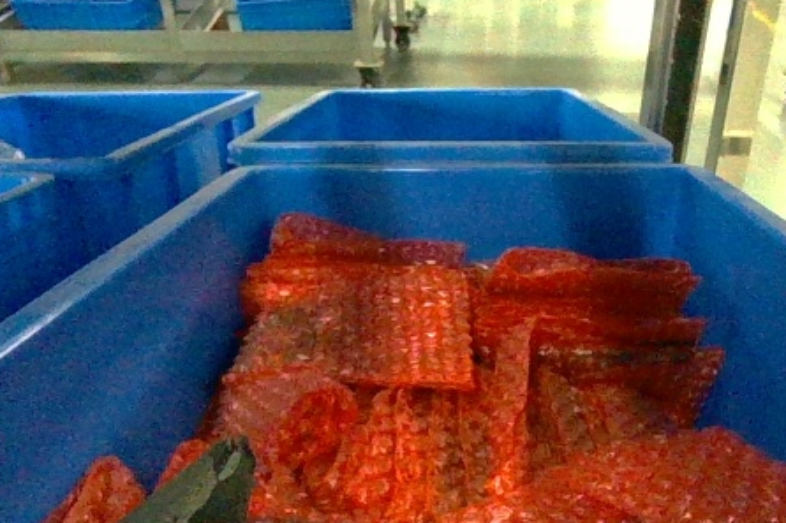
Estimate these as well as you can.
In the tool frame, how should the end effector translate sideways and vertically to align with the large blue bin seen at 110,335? left: 17 centimetres, then down: 10 centimetres
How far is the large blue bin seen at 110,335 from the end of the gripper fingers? 27 centimetres
